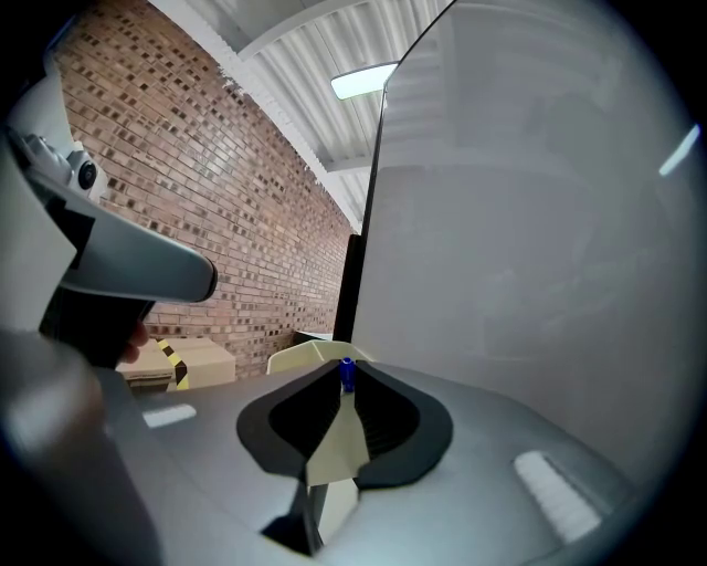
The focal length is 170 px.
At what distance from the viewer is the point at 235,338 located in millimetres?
1090

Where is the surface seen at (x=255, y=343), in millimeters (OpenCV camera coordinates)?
(-843, 543, 1269)

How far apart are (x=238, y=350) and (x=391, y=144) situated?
5.029 feet

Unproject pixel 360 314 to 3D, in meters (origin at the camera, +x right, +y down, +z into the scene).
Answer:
(0.010, 0.047, 0.228)

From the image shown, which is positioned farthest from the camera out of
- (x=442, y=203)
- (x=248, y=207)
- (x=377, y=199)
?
(x=248, y=207)

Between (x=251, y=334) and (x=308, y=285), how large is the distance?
87.6 centimetres

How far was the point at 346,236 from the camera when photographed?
2799 millimetres

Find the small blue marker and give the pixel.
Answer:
[347,374]

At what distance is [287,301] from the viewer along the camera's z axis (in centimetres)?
163.4

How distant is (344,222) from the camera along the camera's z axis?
2.671m

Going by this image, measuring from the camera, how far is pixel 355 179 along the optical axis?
97.73 inches

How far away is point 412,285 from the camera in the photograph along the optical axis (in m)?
0.201

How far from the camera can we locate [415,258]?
0.670 feet

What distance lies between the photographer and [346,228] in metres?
2.764

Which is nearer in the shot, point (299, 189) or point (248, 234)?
point (248, 234)

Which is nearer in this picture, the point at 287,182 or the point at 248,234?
the point at 248,234

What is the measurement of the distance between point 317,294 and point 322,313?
1.006ft

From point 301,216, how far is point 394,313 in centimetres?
177.1
